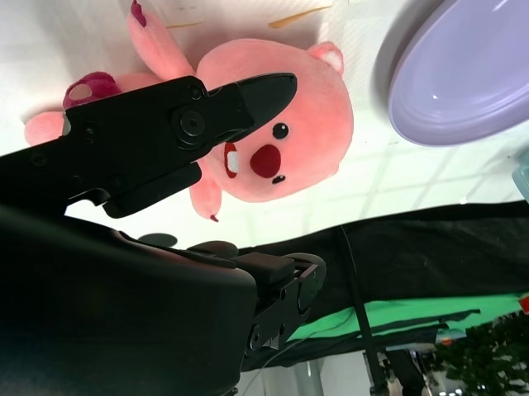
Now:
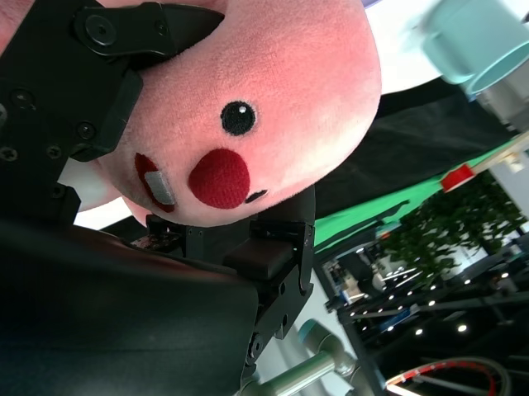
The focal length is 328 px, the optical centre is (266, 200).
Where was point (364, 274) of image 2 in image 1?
[413, 381]
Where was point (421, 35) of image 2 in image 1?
[514, 165]
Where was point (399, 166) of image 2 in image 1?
[474, 271]
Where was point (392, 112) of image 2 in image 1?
[474, 218]
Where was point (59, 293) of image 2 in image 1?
on the gripper
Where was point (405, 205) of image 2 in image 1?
[475, 314]
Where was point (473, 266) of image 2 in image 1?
out of view
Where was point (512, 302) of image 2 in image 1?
out of view
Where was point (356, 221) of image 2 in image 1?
[418, 315]
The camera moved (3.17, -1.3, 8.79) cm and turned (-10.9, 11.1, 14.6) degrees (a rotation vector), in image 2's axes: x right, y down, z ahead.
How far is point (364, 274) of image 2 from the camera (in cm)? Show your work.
In image 1: (413, 381)
Lens distortion: small
Corrected for the turn = (413, 381) rotated by (10.9, -11.1, -14.6) degrees = (363, 269)
Disparity in y = 269 - 274 = -5 px, too small to triangulate
Depth by eye ≈ 367.6 cm
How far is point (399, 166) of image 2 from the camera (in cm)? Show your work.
In image 1: (474, 271)
Lens distortion: small
Corrected for the turn = (474, 271) rotated by (10.9, -11.1, -14.6) degrees = (395, 163)
Disparity in x = 395 - 399 = -4 px, too small to triangulate
Depth by eye ≈ 87.5 cm
